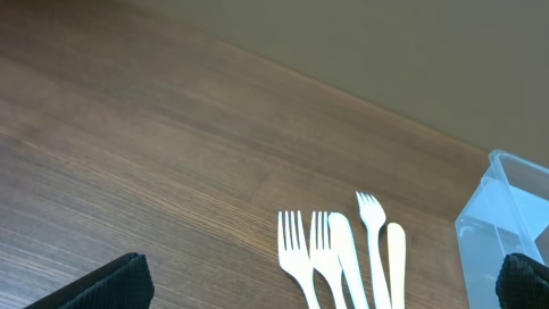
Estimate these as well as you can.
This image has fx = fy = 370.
Compared with the jaws, the white utensil handle located at x=397, y=234 is off to the right.
Projected onto the approach axis, the distance from the fingertips to the white utensil handle located at x=397, y=234 comes to 219 millimeters.
The lateral move that lines the hand up with the white fork located at x=296, y=264 is 26 millimeters to the left.
Seen from the camera, the white fork located at x=296, y=264 lies at a depth of 304 millimeters.
